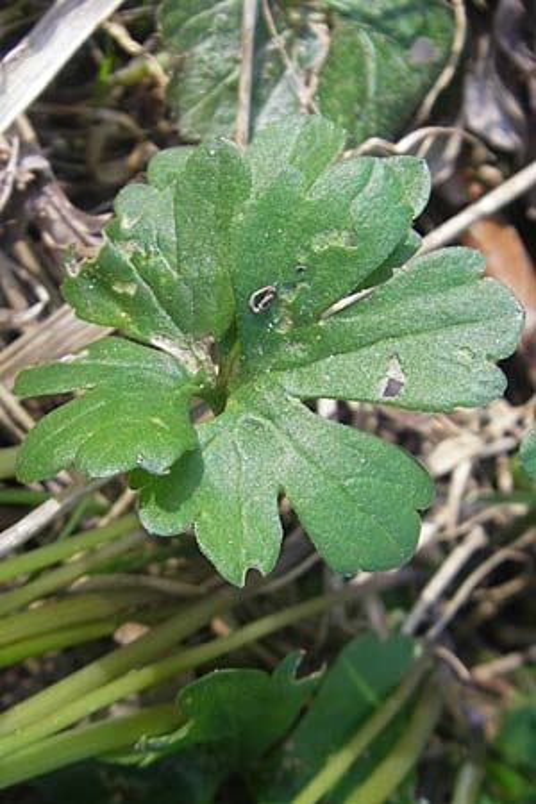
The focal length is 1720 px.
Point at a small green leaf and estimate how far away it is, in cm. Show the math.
Pixel: (109, 411)
Edge pixels: (27, 436), (192, 392)
Span in pixels = √((192 − 27)² + (436 − 392)²) = 171 px
True span ≈ 2.1 cm
Distance from the camera = focal length × true span / span in pixels = 1720 × 2.1 / 171 = 21.1 cm
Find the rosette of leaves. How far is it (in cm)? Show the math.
Pixel: (270, 345)
Edge pixels: (24, 477), (427, 195)
Span in pixels = √((427 − 24)² + (477 − 195)²) = 492 px
True span ≈ 6.1 cm
Distance from the camera = focal length × true span / span in pixels = 1720 × 6.1 / 492 = 21.3 cm
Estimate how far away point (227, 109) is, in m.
0.260
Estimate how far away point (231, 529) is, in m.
0.205
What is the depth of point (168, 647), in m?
0.238
